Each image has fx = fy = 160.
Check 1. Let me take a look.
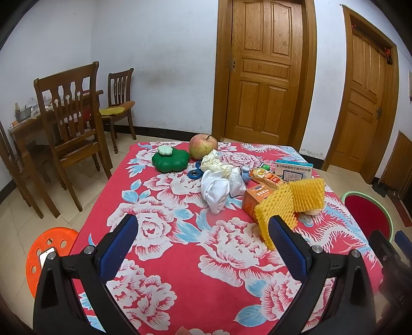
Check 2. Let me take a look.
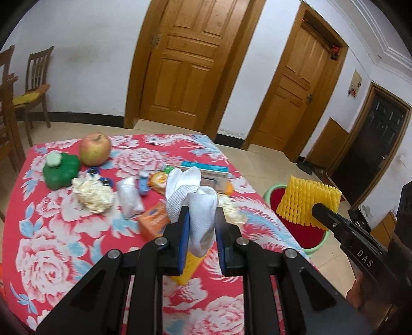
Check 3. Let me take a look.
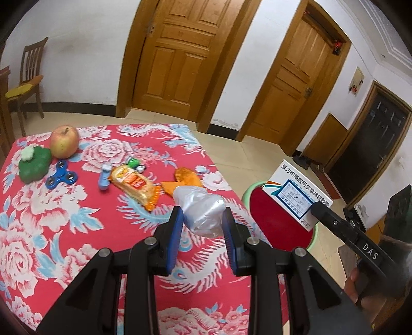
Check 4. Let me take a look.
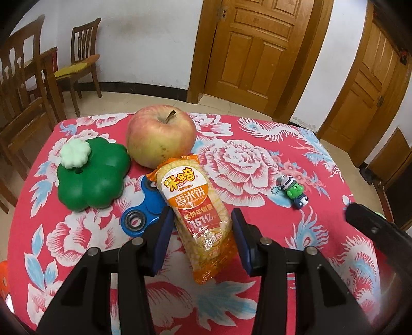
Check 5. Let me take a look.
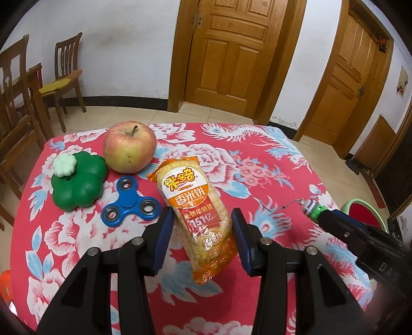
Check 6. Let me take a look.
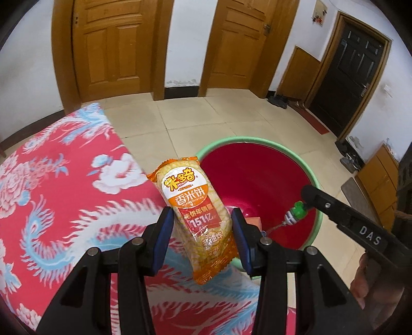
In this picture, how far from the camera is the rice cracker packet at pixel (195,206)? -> 0.112 m
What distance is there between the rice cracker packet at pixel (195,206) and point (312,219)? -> 0.229 m
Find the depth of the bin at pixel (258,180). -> 0.375 m
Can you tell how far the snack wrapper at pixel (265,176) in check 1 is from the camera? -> 0.327 m
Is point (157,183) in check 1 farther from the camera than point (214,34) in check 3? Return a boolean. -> False
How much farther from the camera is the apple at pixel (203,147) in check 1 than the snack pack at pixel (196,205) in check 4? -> 0.266 m
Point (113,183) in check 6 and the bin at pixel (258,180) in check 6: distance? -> 0.319 m
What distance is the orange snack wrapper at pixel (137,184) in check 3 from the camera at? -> 0.239 m
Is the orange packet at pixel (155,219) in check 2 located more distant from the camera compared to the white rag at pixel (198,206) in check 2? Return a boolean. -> True
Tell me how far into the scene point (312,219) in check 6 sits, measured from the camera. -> 0.218 m
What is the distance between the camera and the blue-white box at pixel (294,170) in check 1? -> 0.308 m
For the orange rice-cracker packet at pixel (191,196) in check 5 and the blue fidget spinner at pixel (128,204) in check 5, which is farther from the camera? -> The blue fidget spinner
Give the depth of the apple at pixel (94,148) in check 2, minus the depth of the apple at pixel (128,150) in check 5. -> 0.081 m
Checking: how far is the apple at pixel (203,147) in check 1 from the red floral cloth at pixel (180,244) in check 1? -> 0.235 m
